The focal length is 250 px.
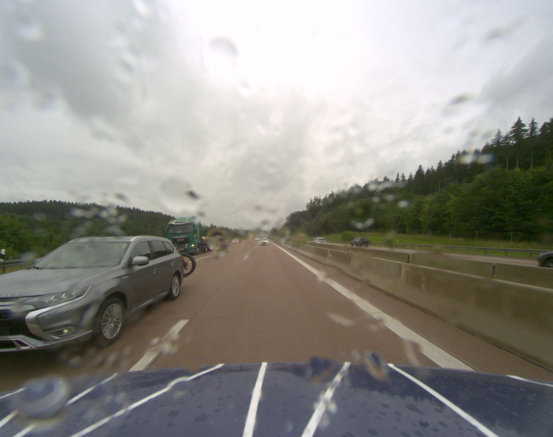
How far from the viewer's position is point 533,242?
33746 mm

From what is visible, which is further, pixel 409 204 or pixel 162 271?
pixel 409 204

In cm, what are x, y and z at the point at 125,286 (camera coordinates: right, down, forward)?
(-254, 113, 390)

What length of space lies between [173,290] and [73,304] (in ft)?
9.89

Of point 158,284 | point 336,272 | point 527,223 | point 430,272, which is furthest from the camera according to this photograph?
point 527,223

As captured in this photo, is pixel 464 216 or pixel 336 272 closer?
pixel 336 272

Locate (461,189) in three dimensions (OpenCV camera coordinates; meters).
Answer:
(36.58, -5.48, 51.69)

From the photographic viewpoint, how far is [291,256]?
1886 cm

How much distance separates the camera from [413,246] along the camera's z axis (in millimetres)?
36870

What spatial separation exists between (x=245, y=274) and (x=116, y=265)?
5.85m

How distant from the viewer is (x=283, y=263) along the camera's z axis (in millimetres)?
14724

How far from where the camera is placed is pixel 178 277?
21.4 feet

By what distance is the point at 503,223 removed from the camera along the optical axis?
124 feet

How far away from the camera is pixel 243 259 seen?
700 inches

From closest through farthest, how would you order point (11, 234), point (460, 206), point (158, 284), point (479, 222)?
point (158, 284), point (11, 234), point (479, 222), point (460, 206)

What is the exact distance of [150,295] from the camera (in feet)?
15.7

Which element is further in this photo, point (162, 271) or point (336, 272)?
point (336, 272)

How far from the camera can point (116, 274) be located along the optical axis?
402 cm

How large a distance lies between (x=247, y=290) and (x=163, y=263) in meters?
2.80

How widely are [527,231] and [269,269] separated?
41680 mm

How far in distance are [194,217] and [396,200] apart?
71981 millimetres

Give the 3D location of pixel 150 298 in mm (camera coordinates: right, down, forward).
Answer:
(-2551, 1598, 4685)

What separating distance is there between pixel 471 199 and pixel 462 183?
5.13 meters
